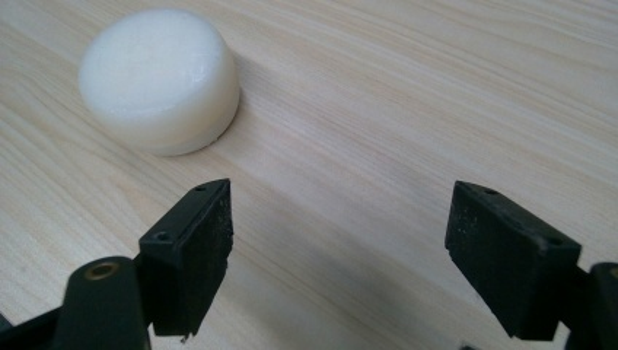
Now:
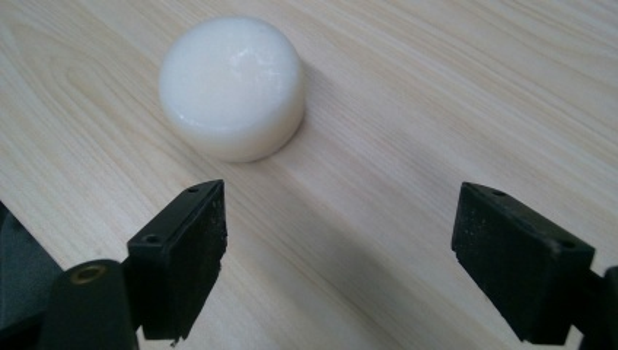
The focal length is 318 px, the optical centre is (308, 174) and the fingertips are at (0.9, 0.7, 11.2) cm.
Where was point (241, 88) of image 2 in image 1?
[164, 72]
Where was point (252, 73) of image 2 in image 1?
[175, 57]
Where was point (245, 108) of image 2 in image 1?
[169, 90]
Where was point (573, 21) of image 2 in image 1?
out of view
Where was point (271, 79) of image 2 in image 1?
[194, 60]
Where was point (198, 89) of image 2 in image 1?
[120, 77]
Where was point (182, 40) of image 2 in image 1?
[103, 33]
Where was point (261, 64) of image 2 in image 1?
[184, 48]
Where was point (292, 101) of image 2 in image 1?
[218, 79]
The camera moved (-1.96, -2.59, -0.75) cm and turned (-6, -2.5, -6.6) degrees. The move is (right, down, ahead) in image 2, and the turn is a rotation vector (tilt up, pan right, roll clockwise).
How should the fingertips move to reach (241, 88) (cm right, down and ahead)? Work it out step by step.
In image 1: (164, 72)
Lens distortion: small
Without the rotation = (164, 72) rotated by (6, 2.5, 6.6) degrees = (189, 20)
Disparity in y = 20 - 88 = -68 px
Pixels from centre = 20 - 174 = -154 px
Depth = (focal length * move down - pixels from centre * move ahead) / disparity = (318 * (-2.59) - (-154) * (-0.75)) / (-68) = (-823.62 - 115.5) / (-68) = -939.12 / (-68) = 13.8 cm
Right of the camera = (x - centre x) * depth / focal length = (241 - 308) * 13.8 / 318 = -2.9 cm
Down from the camera = (y - centre y) * depth / focal length = (88 - 174) * 13.8 / 318 = -3.7 cm
From the fingertips = (right, down, depth) - fingertips = (-2.9, -3.7, 13.8) - (0.9, 0.7, 11.2) = (-3.8, -4.4, 2.6) cm
Is that point where the fingertips would close? no
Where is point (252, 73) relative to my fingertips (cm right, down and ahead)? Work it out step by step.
In image 1: (175, 57)
Lens distortion: small
Without the rotation = (175, 57) rotated by (6, 2.5, 6.6) degrees = (202, 5)
Disparity in y = 5 - 73 = -68 px
Pixels from centre = 5 - 174 = -169 px
Depth = (focal length * move down - pixels from centre * move ahead) / disparity = (318 * (-2.59) - (-169) * (-0.75)) / (-68) = (-823.62 - 126.75) / (-68) = -950.37 / (-68) = 14.0 cm
Right of the camera = (x - centre x) * depth / focal length = (252 - 308) * 14.0 / 318 = -2.5 cm
Down from the camera = (y - centre y) * depth / focal length = (73 - 174) * 14.0 / 318 = -4.4 cm
From the fingertips = (right, down, depth) - fingertips = (-2.5, -4.4, 14.0) - (0.9, 0.7, 11.2) = (-3.4, -5.1, 2.8) cm
Is that point where the fingertips would close? no
